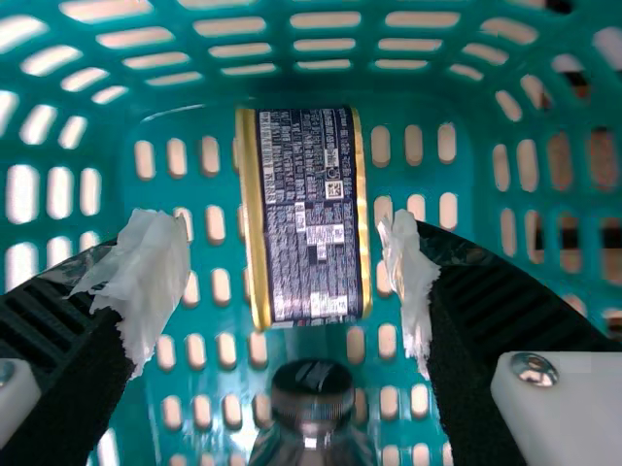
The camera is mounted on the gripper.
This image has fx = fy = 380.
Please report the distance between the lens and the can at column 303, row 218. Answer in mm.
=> 158 millimeters
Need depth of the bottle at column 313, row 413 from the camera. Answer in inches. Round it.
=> 7 inches
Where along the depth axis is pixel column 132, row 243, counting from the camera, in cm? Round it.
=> 11 centimeters
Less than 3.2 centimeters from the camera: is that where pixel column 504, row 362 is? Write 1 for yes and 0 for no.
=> 0
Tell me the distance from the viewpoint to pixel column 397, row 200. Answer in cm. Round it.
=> 20 centimeters
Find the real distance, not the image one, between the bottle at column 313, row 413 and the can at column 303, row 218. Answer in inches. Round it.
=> 3 inches
